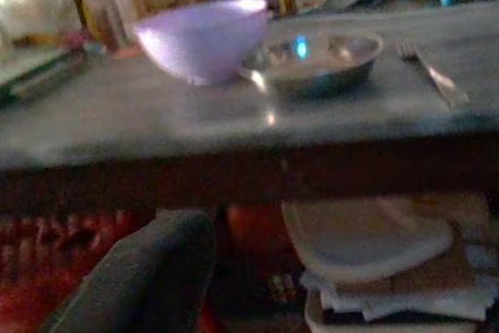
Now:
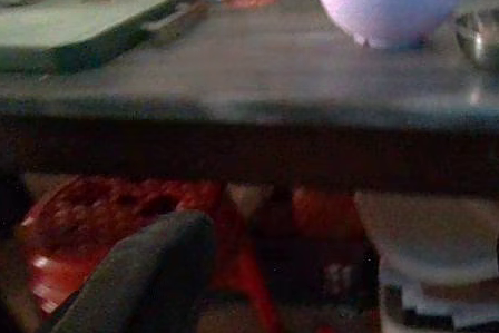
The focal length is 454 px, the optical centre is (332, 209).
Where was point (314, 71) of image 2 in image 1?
[135, 113]
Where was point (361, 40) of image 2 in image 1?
[188, 80]
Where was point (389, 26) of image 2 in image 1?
[201, 67]
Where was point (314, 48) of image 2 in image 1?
[152, 91]
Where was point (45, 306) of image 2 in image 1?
out of view
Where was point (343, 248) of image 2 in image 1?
[281, 260]
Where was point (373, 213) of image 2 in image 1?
[291, 224]
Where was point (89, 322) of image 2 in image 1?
on the gripper
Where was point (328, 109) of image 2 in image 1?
[127, 144]
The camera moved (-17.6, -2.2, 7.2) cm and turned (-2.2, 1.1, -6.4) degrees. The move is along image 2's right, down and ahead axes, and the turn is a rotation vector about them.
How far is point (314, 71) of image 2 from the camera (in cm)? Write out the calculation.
In image 1: (135, 113)
Lens distortion: small
With the camera's turn undone = (135, 113) rotated by (2.2, -1.1, 6.4) degrees = (136, 71)
Disparity in x = 136 - 314 = -178 px
Pixels from centre = 136 - 332 = -196 px
Depth = (focal length · move right - pixels from centre · move ahead) / disparity = (454 · (-17.6) - (-196) · 7.2) / (-178) = (-7990.4 - (-1411.2)) / (-178) = -6579.2 / (-178) = 37.0 cm
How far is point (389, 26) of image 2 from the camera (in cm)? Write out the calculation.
In image 1: (201, 67)
Lens distortion: small
With the camera's turn undone = (201, 67) rotated by (2.2, -1.1, 6.4) degrees = (208, 32)
Disparity in x = 208 - 389 = -181 px
Pixels from centre = 208 - 332 = -124 px
Depth = (focal length · move right - pixels from centre · move ahead) / disparity = (454 · (-17.6) - (-124) · 7.2) / (-181) = (-7990.4 - (-892.8)) / (-181) = -7097.6 / (-181) = 39.2 cm
